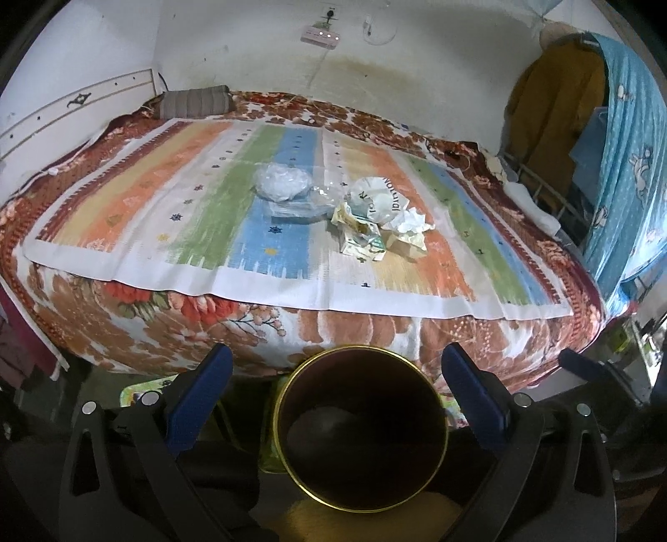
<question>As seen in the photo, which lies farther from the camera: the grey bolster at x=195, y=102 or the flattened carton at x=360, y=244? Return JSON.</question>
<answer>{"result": "grey bolster"}</answer>
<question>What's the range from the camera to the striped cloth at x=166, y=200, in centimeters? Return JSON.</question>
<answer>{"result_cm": 41}</answer>
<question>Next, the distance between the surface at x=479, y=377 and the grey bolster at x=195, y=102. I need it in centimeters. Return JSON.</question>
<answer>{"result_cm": 134}</answer>
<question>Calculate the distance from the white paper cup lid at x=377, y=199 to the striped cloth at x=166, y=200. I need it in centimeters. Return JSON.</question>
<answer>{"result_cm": 42}</answer>
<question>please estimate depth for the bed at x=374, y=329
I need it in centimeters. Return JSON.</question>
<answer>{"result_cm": 36}</answer>
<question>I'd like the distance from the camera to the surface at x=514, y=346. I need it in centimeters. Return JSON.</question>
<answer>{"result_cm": 42}</answer>
